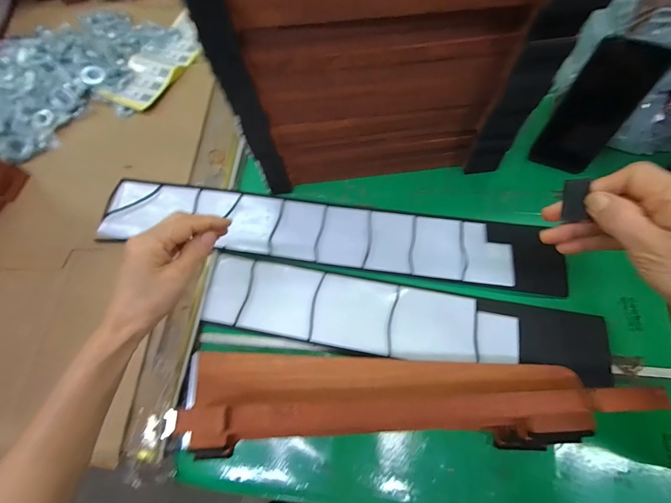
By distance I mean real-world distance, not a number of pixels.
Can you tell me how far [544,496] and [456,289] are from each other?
0.749ft

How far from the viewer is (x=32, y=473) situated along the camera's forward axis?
0.215m

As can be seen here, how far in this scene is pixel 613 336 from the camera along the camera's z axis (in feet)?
1.227

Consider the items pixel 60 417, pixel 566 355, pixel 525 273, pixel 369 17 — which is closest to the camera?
pixel 60 417

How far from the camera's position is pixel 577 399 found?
0.744 ft

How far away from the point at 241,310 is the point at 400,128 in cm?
31.9

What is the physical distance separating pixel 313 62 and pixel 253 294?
0.920 feet

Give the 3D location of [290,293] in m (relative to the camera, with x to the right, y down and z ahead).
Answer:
(-0.059, 0.055, 0.410)

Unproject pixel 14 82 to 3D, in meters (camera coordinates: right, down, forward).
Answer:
(-0.547, -0.288, 0.531)

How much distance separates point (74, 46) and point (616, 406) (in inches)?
35.58

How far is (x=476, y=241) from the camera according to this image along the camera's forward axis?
42.7 cm

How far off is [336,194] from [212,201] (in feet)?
0.614

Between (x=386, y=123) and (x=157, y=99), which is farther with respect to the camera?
(x=157, y=99)

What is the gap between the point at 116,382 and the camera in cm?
25.2

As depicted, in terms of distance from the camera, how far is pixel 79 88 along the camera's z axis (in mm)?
547

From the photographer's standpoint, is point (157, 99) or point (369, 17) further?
point (157, 99)

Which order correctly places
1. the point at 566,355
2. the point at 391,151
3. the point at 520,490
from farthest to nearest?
the point at 391,151, the point at 566,355, the point at 520,490

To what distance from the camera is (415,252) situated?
427 mm

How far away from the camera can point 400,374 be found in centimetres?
27.1

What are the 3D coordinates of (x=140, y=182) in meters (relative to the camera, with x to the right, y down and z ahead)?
(-0.311, -0.110, 0.498)

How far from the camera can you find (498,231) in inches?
16.95

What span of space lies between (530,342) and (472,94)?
11.76 inches

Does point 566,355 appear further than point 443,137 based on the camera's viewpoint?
No
